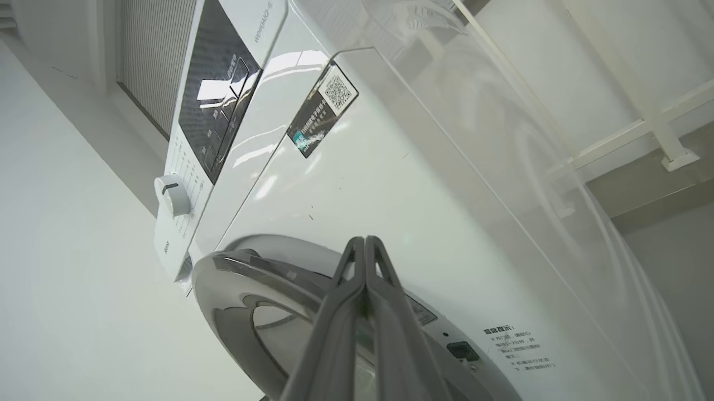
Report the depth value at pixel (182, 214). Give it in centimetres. 32.3
